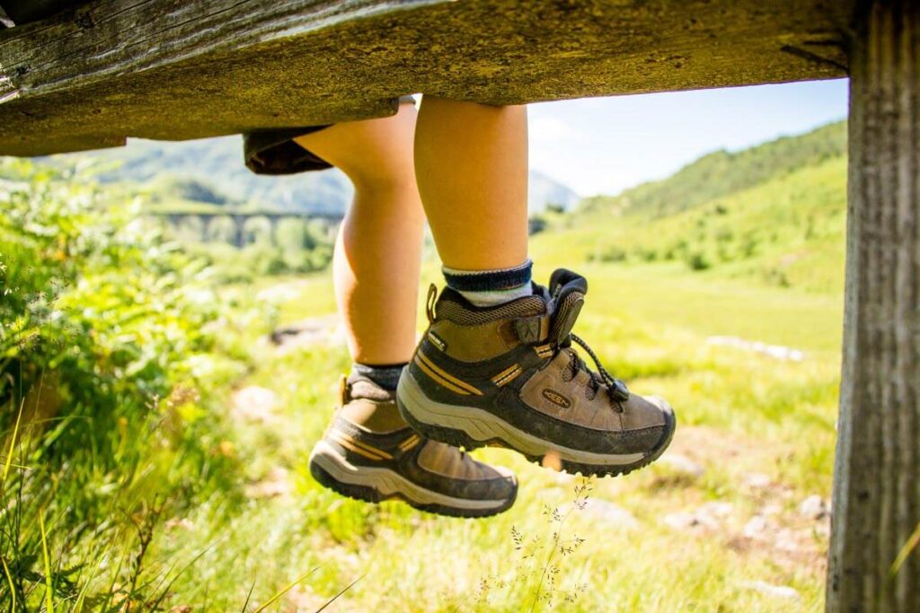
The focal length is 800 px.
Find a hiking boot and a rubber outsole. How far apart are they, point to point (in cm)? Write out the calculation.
Hiking boot: at (527, 385), depth ~ 56.5 cm
Rubber outsole: at (535, 458), depth ~ 57.5 cm
Offset in the image plane ~ 5.4 cm
Depth offset = 57.5 - 56.5 = 1.0 cm
Straight-line distance = sqrt(offset in the image plane**2 + depth offset**2) = sqrt(5.4**2 + 1.0**2) = 5.5 cm
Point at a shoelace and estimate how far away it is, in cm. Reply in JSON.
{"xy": [603, 372], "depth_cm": 60.8}
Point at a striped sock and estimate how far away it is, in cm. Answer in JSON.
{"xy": [491, 284], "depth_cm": 55.2}
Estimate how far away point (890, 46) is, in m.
0.321
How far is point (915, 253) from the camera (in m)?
0.322
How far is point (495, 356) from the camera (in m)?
0.565
